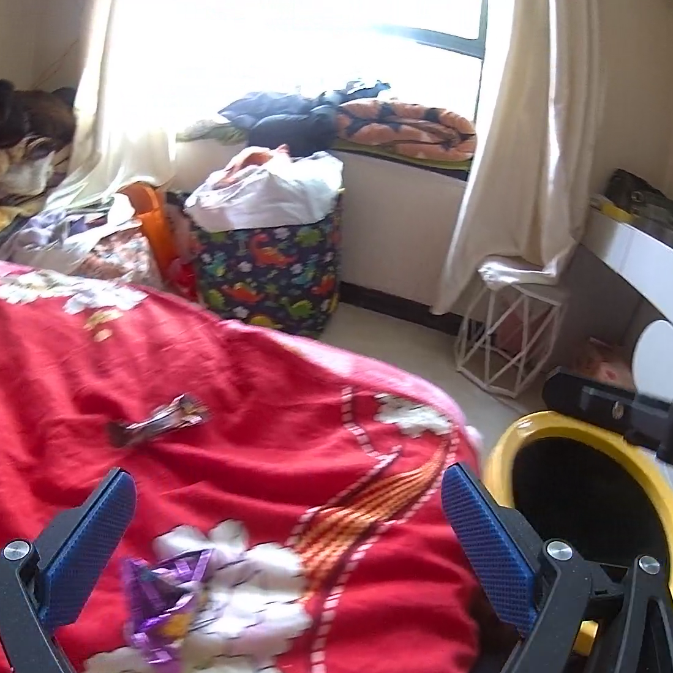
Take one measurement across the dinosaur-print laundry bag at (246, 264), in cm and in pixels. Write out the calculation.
Real size ≈ 50.3 cm
Opposite edges: (194, 264), (338, 264)
Size in pixels = 338 - 194 = 144 px
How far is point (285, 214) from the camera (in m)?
1.034
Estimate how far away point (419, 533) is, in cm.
22.7
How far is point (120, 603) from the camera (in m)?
0.164
